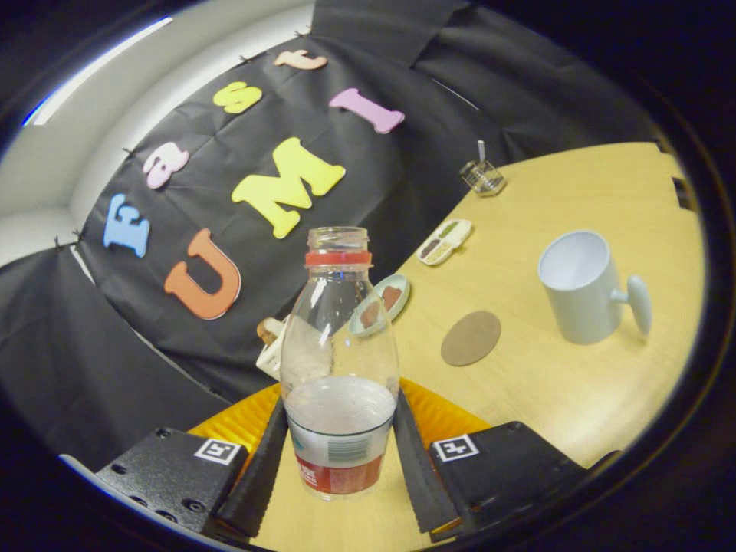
The range from the camera to the round brown coaster located at (471, 336) is 13.5 in.
In camera coordinates, the spot at (456, 175) has a depth of 33.9 in.
As for the spot at (350, 200) and the spot at (473, 368), the farther away is the spot at (350, 200).
The spot at (507, 363) appears at a camera distance of 9.9 in.
The range from the camera to the spot at (290, 419) is 3.8 in.
The distance from the camera to the spot at (399, 181) comes out to 32.8 in.
Between the round brown coaster located at (471, 336) and the spot at (507, 363), the distance is 3.7 in.
The camera sees the spot at (307, 366) at a depth of 3.8 in.
